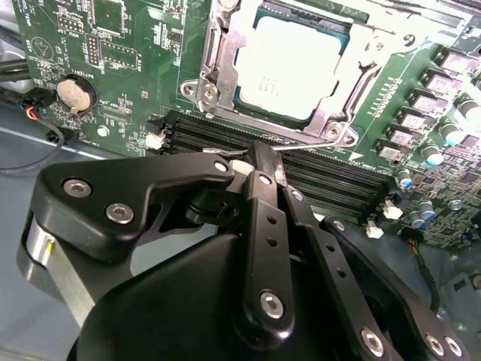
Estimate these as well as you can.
Q: How far should the jaws open to grab the cpu at x=289, y=67 in mm?
A: About 48 mm.
Q: Distance, the cpu at x=289, y=67 to the coin battery at x=74, y=92 in mm?
A: About 124 mm.
Q: Between the cpu at x=289, y=67 and the coin battery at x=74, y=92, which is nearer the lens?
A: The cpu.
